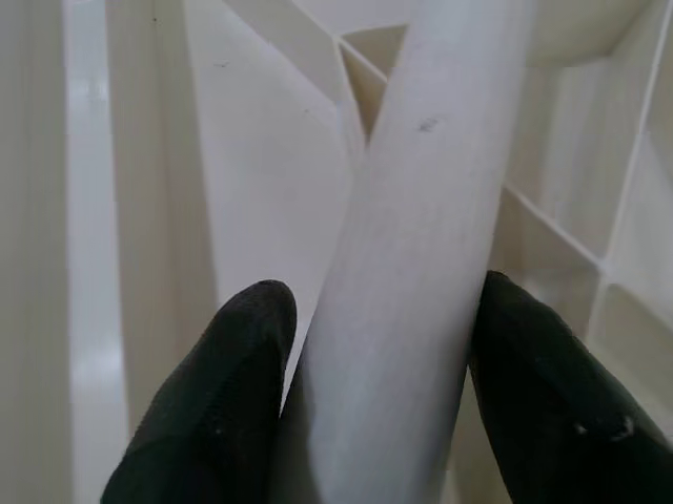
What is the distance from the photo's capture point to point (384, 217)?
8.1cm

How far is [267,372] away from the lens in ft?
0.231

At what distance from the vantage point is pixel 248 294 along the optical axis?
0.272 ft

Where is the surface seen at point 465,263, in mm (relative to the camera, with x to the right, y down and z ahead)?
(24, 3, 80)

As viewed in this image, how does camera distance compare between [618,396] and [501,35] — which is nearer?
[618,396]

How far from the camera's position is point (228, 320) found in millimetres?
75

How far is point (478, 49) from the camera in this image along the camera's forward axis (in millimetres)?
91

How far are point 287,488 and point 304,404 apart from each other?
1.4cm

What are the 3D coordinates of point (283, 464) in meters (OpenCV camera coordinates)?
(-0.009, 0.036, 0.071)

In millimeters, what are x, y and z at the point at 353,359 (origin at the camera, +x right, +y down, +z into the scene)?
(3, 19, 72)

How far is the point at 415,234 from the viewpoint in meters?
0.078

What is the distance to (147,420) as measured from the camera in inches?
2.39

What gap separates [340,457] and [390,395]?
0.041 ft

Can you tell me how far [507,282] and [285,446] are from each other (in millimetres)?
53

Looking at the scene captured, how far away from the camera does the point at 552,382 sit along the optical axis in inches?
2.37

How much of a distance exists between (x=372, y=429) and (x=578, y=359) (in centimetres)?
3.3

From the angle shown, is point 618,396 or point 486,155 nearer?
point 618,396

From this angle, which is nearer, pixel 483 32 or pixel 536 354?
pixel 536 354

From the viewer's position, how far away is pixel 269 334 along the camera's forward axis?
0.073m

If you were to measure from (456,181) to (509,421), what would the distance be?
0.044 meters

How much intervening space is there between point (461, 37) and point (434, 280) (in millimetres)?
55
